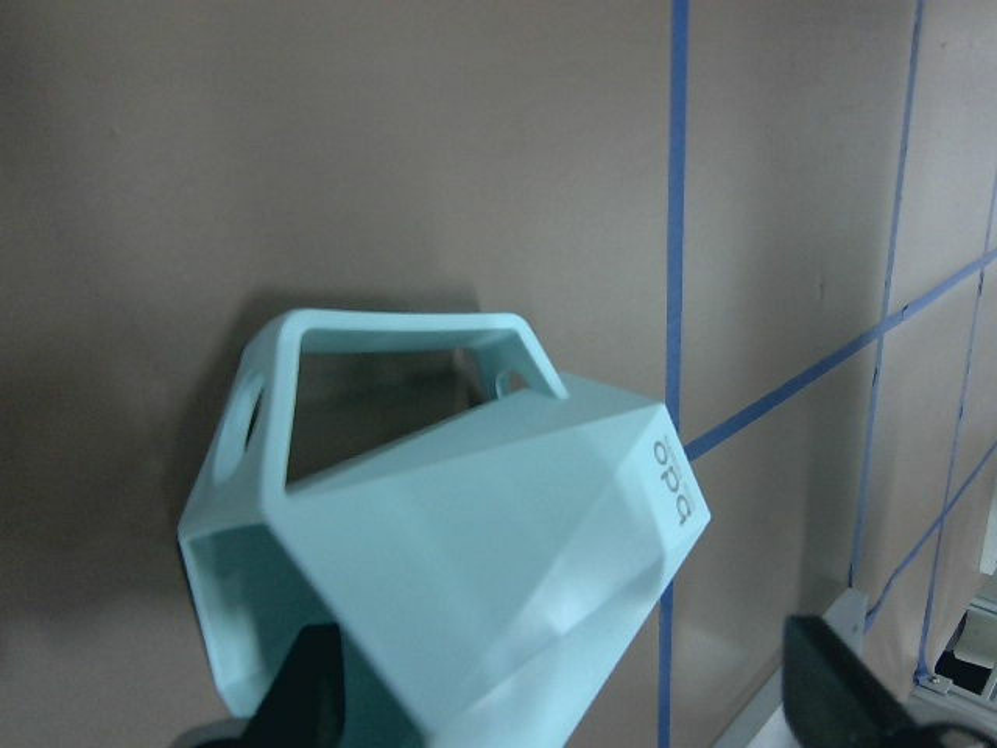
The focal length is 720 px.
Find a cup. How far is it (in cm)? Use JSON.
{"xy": [468, 546], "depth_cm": 13.1}
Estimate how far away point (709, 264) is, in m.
0.29
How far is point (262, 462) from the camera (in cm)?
12.6
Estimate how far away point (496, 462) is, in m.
0.15
